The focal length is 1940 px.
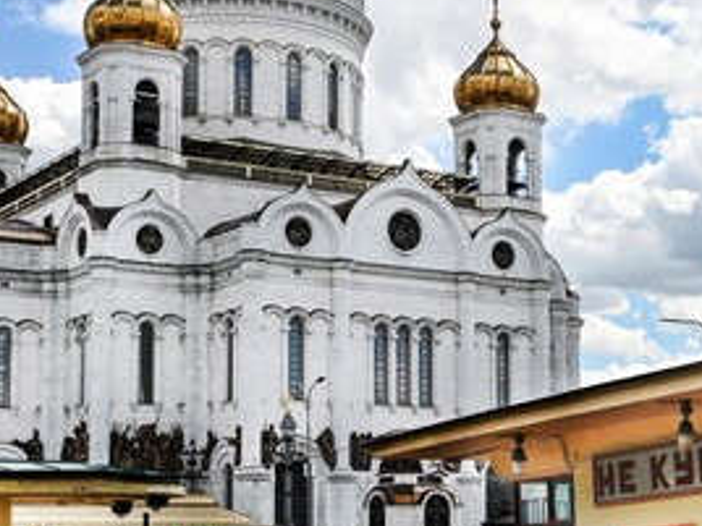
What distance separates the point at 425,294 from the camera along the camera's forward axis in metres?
67.6

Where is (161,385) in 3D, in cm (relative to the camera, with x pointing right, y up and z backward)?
(-629, -409, -6499)

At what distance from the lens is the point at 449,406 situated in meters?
67.4

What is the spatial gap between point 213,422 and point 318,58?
15.7 m

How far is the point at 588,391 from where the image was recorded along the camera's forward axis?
1538cm

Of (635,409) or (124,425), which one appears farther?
(124,425)

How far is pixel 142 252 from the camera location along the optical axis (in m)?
65.1

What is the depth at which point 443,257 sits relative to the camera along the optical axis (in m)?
68.2

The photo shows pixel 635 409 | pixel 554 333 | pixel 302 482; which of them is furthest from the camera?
pixel 554 333

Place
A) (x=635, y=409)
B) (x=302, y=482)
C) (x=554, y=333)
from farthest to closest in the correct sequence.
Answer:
(x=554, y=333) → (x=302, y=482) → (x=635, y=409)

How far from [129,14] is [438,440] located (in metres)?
49.7

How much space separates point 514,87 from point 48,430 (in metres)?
21.9

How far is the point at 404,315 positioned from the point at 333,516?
807 cm

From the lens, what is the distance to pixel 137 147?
66.2 m

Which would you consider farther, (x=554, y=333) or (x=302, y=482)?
(x=554, y=333)

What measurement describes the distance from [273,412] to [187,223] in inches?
290

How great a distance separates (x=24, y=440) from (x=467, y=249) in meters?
16.5

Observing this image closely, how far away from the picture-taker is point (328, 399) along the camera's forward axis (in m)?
64.3

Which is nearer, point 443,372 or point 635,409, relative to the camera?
point 635,409

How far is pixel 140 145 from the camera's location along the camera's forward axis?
66.7 metres

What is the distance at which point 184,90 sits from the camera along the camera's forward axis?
71.7 meters

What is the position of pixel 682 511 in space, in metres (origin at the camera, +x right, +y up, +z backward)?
(2.65, -1.99, -15.43)

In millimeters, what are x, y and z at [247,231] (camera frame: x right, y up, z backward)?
(-3382, 1032, -63984)
